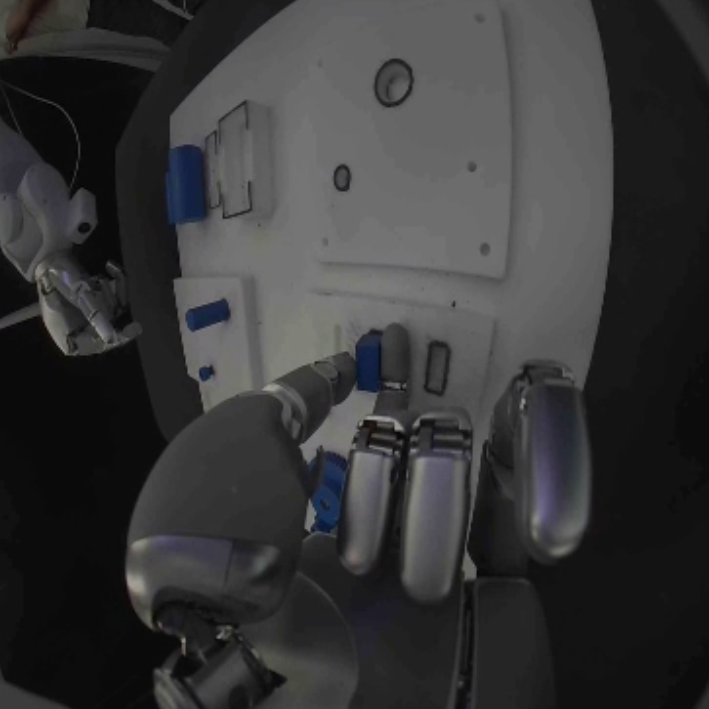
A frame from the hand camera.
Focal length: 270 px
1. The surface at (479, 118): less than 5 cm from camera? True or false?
False
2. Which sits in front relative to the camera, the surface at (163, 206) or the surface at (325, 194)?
The surface at (325, 194)
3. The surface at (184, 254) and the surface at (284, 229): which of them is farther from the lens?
The surface at (184, 254)
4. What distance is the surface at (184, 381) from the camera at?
34.2 cm
